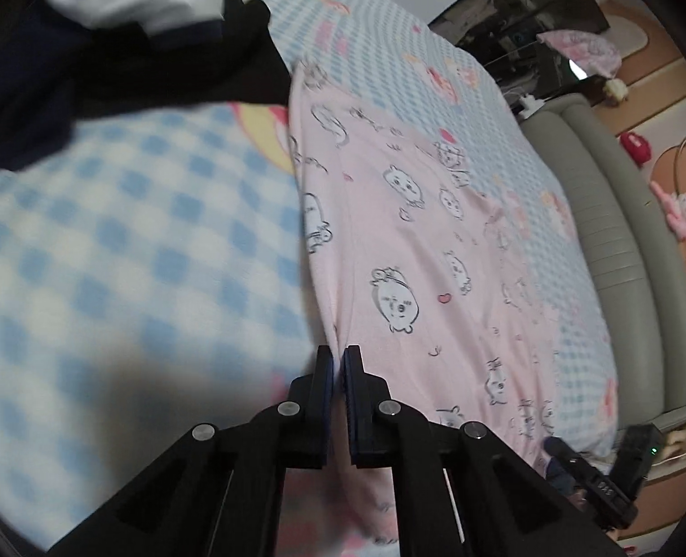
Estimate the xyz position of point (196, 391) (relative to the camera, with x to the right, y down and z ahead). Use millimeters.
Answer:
(-64, 49, 101)

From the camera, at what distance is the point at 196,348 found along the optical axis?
10.6 centimetres

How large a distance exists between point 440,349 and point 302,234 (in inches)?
4.57

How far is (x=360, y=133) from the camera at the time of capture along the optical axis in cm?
21.6

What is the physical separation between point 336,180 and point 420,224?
8.2 cm

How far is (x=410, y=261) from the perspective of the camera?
0.189m

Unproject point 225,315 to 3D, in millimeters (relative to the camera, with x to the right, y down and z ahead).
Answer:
(-54, 17, 118)

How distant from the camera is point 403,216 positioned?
0.673 feet

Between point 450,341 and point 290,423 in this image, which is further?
point 450,341

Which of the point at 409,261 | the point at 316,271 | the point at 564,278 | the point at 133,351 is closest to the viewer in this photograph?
the point at 133,351

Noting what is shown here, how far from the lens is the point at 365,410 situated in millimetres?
83

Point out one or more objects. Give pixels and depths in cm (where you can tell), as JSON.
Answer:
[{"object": "pink garment", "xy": [414, 253], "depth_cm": 19.5}, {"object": "bed", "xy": [118, 237]}]

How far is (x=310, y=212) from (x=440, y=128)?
33.6cm

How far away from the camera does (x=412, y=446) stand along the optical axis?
0.063 meters

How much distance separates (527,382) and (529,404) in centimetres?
2.9

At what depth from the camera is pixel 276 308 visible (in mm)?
132

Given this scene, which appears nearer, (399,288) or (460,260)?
(399,288)

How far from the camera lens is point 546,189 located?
2.022ft
